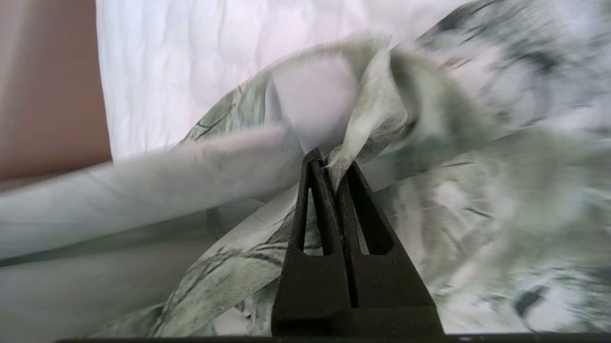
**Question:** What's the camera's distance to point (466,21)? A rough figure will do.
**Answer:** 7in

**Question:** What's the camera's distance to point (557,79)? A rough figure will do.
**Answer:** 6in

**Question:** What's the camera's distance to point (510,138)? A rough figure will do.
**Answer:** 7in

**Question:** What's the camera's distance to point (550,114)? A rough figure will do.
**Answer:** 7in

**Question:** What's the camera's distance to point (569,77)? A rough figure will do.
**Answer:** 6in

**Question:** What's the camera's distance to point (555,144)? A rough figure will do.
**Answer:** 6in

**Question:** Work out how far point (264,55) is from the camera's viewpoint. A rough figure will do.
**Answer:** 13in

